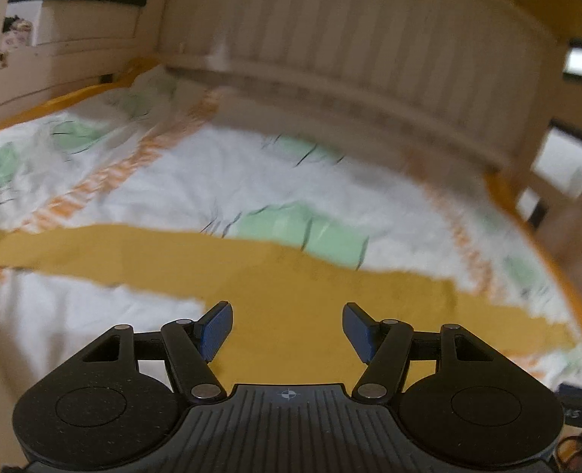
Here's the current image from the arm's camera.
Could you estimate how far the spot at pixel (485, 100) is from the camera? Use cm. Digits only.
90.8

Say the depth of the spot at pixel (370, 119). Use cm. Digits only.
106.0

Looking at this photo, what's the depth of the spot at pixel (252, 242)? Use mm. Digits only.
422

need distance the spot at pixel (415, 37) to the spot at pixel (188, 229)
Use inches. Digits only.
44.2

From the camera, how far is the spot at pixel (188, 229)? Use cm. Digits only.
40.7

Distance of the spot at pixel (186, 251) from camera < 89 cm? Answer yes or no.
yes

